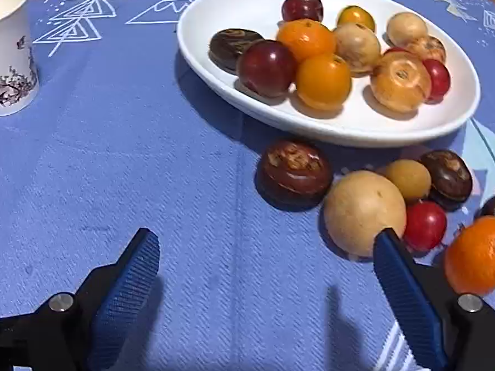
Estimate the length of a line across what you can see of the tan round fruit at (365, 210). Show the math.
Physical size ≈ 4.2 cm
Edges: (329, 235), (398, 189)
Size in pixels = √((398 − 329)² + (235 − 189)²) = 83 px
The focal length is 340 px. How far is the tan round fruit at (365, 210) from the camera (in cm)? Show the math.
Depth = focal length × physical size / size in pixels = 340 × 4.2 / 83 = 17.2 cm
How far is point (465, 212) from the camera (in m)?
0.194
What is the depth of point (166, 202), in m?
0.182
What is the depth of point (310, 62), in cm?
21.4
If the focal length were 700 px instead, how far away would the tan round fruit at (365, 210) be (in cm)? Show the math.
Depth = focal length × physical size / size in pixels = 700 × 4.2 / 83 = 35.4 cm
